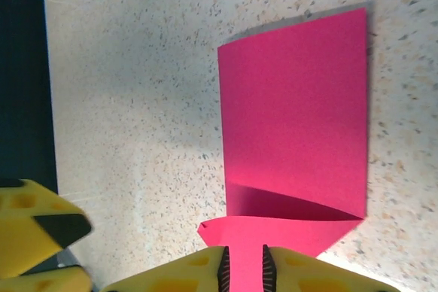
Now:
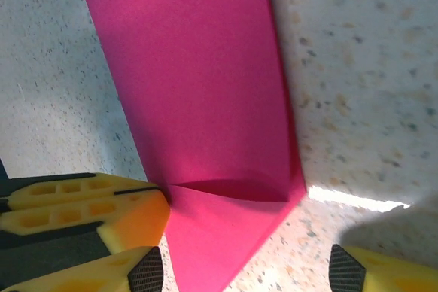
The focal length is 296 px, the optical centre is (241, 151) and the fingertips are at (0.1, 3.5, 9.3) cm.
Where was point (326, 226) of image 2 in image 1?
[372, 246]
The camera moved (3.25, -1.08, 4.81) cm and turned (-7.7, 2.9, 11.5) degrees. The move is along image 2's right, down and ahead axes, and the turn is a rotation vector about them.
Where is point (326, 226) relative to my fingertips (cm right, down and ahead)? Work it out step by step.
Same point in image 1: (372, 246)
Lens distortion: small
With the camera's turn undone = (372, 246) rotated by (7.7, -2.9, -11.5) degrees = (363, 178)
Parallax in y = 178 − 226 = -48 px
Pixels from centre = 178 − 151 = 27 px
Depth = (focal length × move down − pixels from centre × move ahead) / parallax = (296 × (-1.08) − 27 × 4.81) / (-48) = (-319.68 − 129.87) / (-48) = -449.55 / (-48) = 9.4 cm
Right of the camera = (x − centre x) × depth / focal length = (326 − 241) × 9.4 / 296 = 2.7 cm
Down from the camera = (y − centre y) × depth / focal length = (226 − 151) × 9.4 / 296 = 2.4 cm
Offset = (right, down, depth) − fingertips = (2.7, 2.4, 9.4) − (0.1, 3.5, 9.3) = (2.6, -1.1, 0.1) cm
If I closed now, would that point be between the fingertips? maybe
